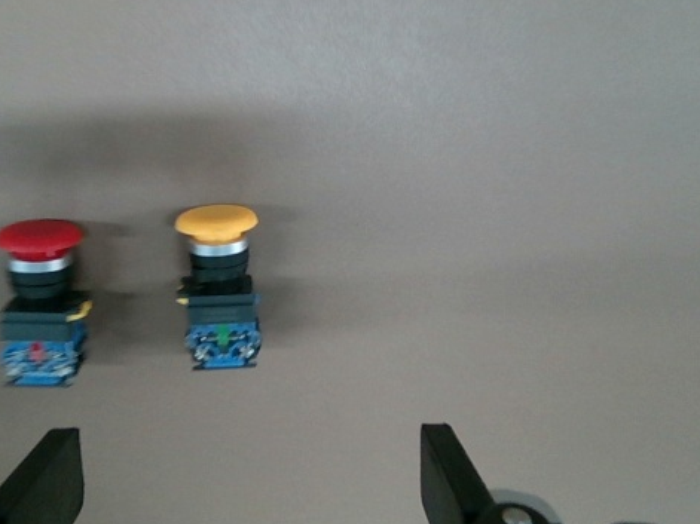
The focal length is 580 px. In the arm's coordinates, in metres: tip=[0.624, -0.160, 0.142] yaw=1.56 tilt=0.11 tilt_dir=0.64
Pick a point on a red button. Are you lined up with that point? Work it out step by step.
Red button: at (33, 239)
Going straight down, the gripper lands at: (248, 298)
Gap right in the image ≈ -0.101 m
Gap up in the image ≈ 0.032 m
Image right, in the arm's axes = (cos(yaw), sin(yaw)) = (cos(1.56), sin(1.56)) = (0.011, 1.000)
Image up, in the arm's axes = (-sin(yaw), cos(yaw)) = (-1.000, 0.011)
Move = gap right × image right + gap up × image up = -0.101 × (0.011, 1.000) + 0.032 × (-1.000, 0.011) = (-0.033, -0.101) m
Target = tip + move = (0.624, -0.160) + (-0.033, -0.101) = (0.591, -0.261) m
Distance to move = √((-0.033)² + (-0.101)²) = 0.106 m
Lined up (within 0.02 m)? 0.106 ≥ 0.02, so no
